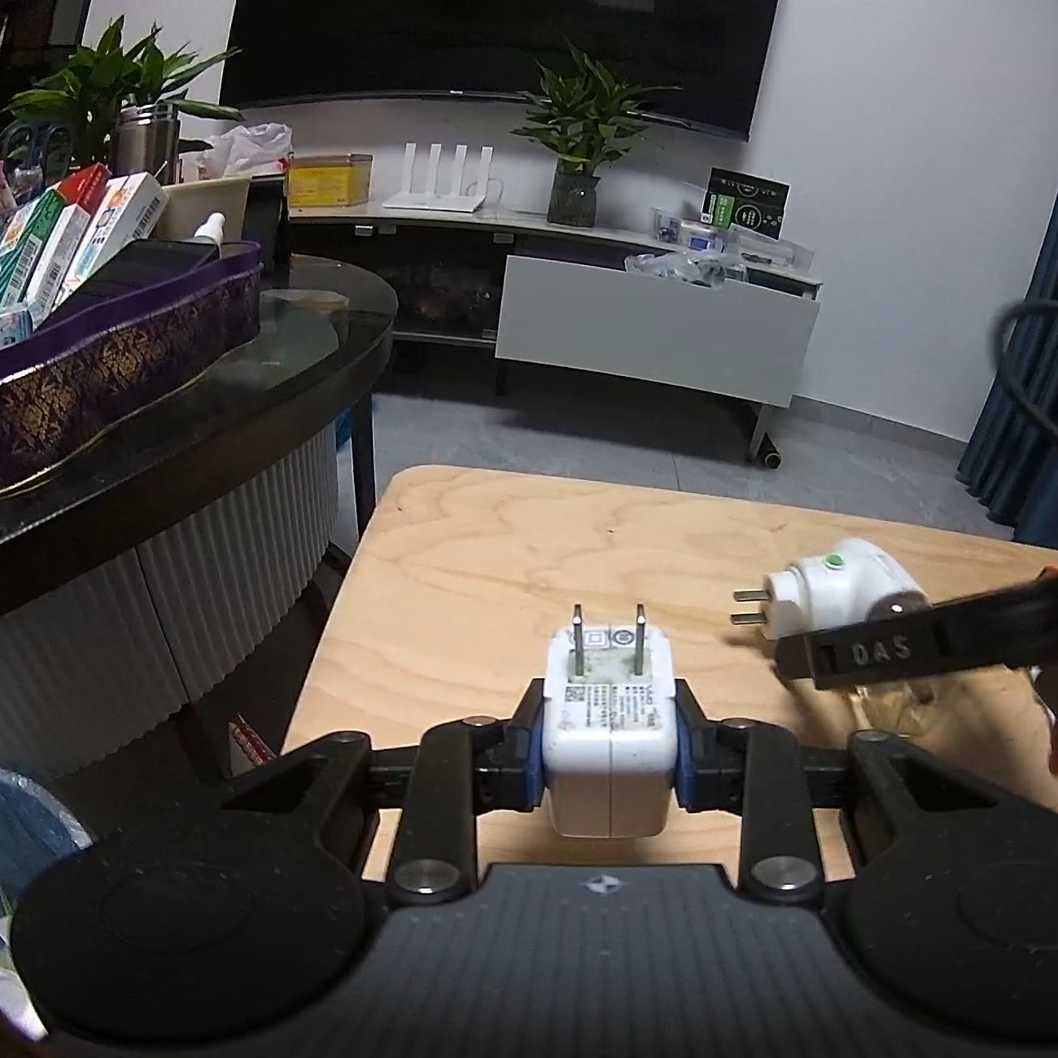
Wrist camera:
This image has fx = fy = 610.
To move the diffuser away from the middle of the image, do I slide it right or left?
Answer: right
In a left-right flipped copy of this picture, which side would the charger be on relative to the diffuser, right or left?
Answer: right
If the two were slid sideways, each keeping its distance from the camera, until they overlapped in the picture, which of the charger or the diffuser would be on top?
Answer: the charger
To make the diffuser as far from the camera as the charger, which way would the diffuser need to move, toward the camera or away from the camera?
Answer: toward the camera
